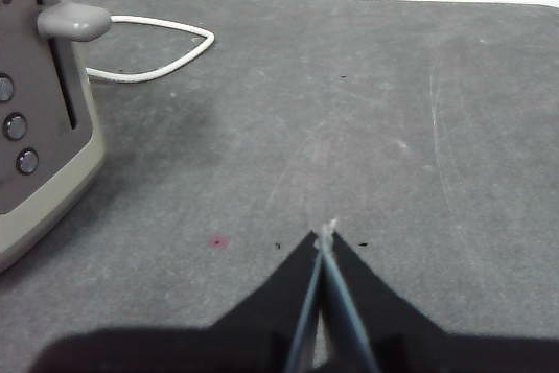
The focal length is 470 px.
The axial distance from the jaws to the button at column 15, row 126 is 10.2 cm.
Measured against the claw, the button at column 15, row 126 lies left.
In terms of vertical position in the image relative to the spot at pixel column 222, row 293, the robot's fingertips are further up.
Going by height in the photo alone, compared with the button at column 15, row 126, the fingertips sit lower.
